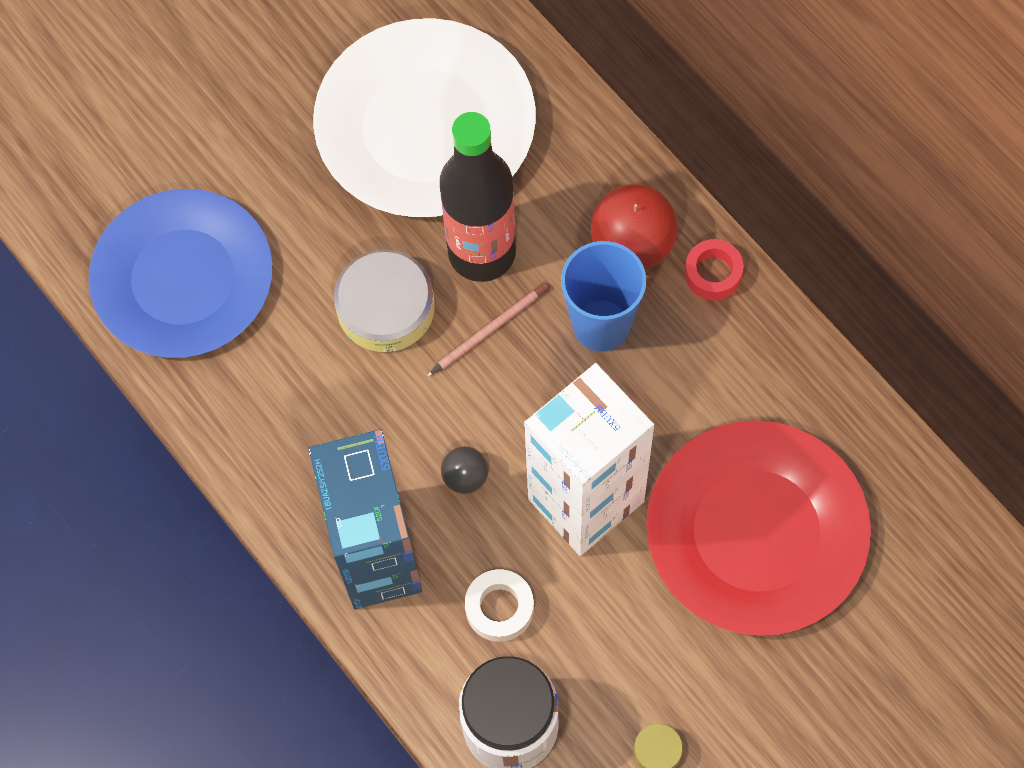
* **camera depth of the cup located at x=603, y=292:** 1.79 m
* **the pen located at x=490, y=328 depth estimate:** 1.79 m
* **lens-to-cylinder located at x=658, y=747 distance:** 1.65 m
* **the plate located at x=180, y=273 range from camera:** 1.82 m
